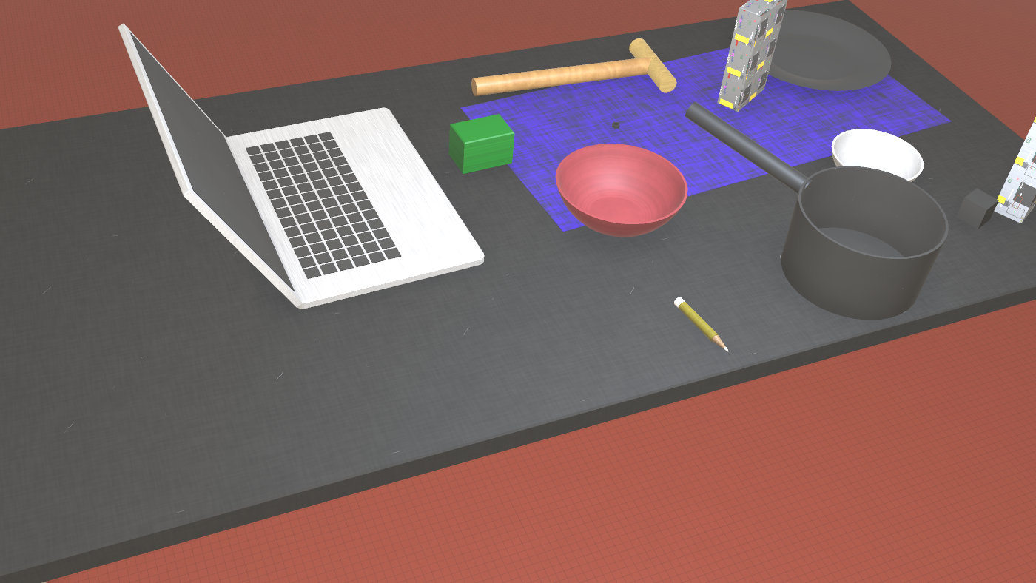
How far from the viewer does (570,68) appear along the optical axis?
1.556 metres

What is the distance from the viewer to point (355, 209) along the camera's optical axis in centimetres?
130.7

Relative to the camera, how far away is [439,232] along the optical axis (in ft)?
4.226

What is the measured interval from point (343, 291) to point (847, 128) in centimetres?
77.6

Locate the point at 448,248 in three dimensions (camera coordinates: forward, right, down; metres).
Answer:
(1.268, -0.080, -0.050)

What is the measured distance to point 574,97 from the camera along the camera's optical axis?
154.8 cm

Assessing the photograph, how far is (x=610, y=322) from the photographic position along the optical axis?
1.215 m

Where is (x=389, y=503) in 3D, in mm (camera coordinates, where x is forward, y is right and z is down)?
(1785, -210, 347)

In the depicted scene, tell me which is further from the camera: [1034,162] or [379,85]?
[379,85]

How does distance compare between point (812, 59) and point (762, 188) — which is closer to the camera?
point (762, 188)

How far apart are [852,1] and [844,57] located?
1.690m

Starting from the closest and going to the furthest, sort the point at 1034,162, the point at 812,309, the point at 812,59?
the point at 812,309 → the point at 1034,162 → the point at 812,59

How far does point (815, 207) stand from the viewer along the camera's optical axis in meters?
1.332

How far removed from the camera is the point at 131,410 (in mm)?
1072

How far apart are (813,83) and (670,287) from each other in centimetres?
51.7

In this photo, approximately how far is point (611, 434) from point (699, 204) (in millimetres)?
656

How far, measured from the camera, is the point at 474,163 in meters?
1.390
